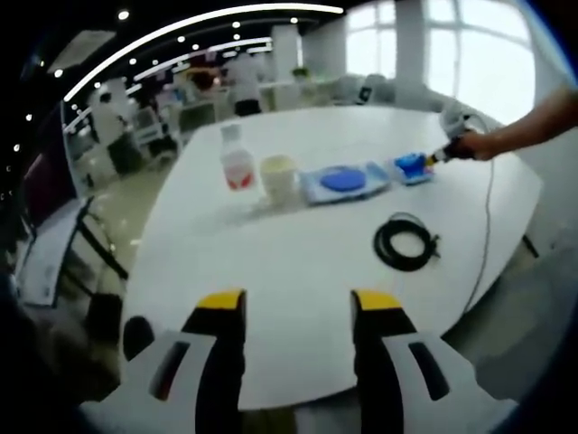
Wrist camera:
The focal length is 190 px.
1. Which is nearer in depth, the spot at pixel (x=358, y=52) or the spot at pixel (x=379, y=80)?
the spot at pixel (x=379, y=80)
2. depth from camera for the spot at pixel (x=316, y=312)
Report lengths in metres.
around 0.22 m
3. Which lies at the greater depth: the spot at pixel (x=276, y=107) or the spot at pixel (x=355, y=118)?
the spot at pixel (x=276, y=107)
